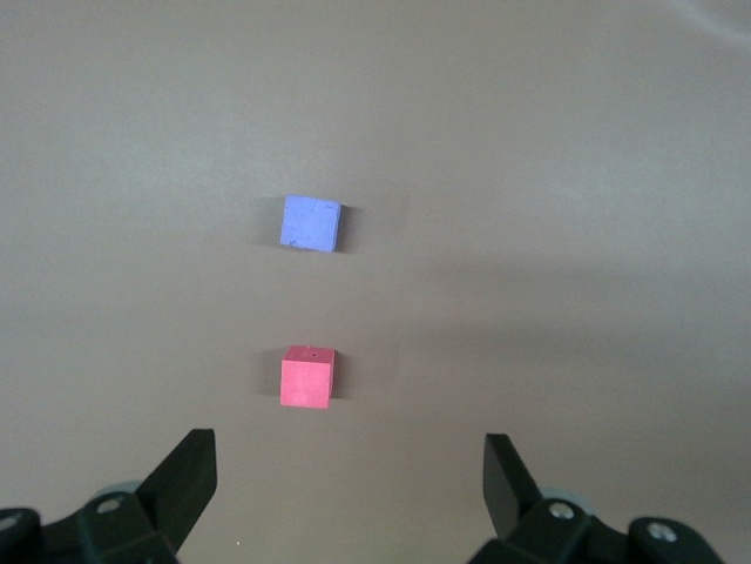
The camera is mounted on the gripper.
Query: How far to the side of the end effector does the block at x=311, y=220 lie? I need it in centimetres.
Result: Left by 6.9 cm.
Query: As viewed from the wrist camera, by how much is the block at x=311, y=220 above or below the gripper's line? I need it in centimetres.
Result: Up by 10.7 cm.
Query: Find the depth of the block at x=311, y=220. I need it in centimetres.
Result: 53.0 cm.
